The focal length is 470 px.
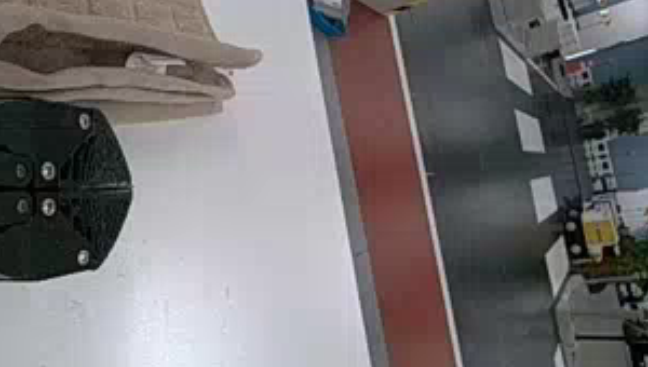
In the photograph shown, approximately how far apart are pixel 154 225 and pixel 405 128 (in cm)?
271.4

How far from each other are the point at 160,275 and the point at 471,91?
4.607m

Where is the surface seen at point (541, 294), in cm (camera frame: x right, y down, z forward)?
(244.4, 126.4, 548.8)

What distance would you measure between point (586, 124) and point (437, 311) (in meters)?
12.808

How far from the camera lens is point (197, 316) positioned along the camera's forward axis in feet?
0.877

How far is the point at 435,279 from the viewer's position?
2830 mm

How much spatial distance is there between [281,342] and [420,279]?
241.7cm

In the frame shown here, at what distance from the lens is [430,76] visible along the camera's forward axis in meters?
3.513

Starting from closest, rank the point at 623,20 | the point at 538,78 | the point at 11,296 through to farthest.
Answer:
1. the point at 11,296
2. the point at 538,78
3. the point at 623,20

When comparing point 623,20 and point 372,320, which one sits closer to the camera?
point 372,320

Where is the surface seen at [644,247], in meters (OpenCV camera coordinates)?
(5.238, 1.050, 8.061)

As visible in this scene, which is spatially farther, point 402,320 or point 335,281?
point 402,320

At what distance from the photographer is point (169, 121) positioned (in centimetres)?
28.1

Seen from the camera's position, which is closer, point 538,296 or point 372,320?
point 372,320

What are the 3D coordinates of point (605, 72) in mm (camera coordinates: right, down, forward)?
(7226, -2866, 12613)

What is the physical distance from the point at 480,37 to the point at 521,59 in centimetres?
276.9

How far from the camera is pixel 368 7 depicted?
2.743m

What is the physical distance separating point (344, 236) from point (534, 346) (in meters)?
5.054

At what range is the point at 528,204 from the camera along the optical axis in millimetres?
5853

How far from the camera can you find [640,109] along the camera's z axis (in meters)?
12.816

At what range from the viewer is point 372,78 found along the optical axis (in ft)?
8.527

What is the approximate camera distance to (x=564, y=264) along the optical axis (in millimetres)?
7543

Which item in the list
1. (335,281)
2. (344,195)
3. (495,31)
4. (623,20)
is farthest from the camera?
(623,20)
